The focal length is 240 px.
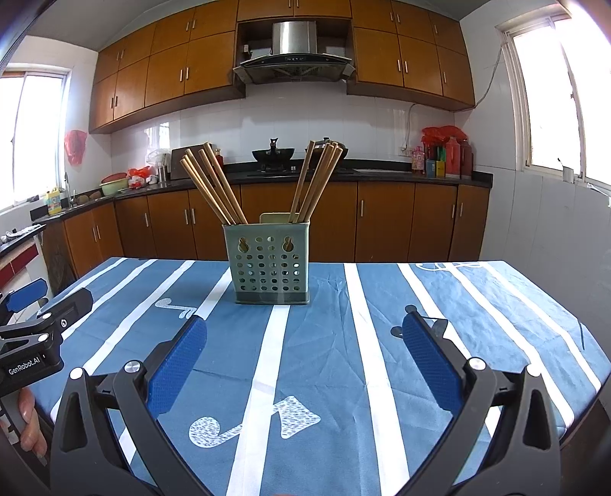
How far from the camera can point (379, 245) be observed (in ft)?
5.32

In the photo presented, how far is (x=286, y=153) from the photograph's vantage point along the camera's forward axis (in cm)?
159.5

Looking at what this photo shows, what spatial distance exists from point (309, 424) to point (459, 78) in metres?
2.39

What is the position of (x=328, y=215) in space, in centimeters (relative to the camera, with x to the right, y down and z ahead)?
(15.5, -21.5, 154.1)

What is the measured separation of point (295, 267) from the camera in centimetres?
37.4

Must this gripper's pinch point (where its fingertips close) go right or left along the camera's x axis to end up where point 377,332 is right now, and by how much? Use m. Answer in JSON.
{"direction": "right", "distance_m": 0.105}

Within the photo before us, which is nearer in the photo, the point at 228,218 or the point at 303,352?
the point at 303,352

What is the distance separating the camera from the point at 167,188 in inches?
56.93

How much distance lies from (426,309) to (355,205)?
122.2cm

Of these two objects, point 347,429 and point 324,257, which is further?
point 324,257

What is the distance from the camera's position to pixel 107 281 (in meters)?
0.44

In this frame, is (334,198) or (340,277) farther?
(334,198)

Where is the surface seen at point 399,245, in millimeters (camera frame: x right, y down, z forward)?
(681, -16, 1623)

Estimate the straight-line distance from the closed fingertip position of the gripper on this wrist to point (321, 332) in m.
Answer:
0.22

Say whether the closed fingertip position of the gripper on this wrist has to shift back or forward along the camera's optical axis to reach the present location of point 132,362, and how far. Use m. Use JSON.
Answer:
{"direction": "back", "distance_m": 0.067}

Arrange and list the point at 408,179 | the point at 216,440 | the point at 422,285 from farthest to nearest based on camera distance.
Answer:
the point at 408,179, the point at 422,285, the point at 216,440

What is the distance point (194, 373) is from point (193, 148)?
209.6cm

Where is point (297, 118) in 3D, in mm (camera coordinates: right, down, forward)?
(-70, -1115, 1815)

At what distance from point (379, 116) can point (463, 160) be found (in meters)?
0.83

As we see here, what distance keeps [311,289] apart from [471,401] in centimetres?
40.2

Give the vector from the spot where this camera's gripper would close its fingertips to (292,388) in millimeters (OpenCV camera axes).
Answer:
(-16, 123, 106)

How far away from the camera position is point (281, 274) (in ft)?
1.24

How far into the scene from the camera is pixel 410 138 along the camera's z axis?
1.86 metres

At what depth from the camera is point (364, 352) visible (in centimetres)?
28.5

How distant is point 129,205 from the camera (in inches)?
57.73

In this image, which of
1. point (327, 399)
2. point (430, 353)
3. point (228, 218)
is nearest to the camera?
point (430, 353)

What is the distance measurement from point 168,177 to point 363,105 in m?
1.91
